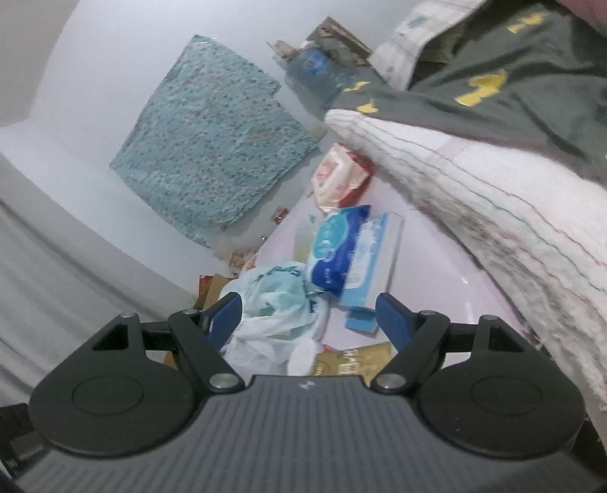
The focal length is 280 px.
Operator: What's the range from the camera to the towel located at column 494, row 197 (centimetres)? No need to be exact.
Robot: Estimated at 20cm.
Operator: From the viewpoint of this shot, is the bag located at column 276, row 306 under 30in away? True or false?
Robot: True.
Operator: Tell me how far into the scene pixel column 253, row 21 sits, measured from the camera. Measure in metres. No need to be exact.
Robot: That's 1.55m.
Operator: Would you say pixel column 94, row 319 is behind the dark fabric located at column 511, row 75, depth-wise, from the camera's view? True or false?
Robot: True.
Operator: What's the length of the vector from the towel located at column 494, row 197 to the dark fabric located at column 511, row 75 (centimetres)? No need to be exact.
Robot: ~23cm
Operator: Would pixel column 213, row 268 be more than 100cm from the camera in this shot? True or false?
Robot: True.
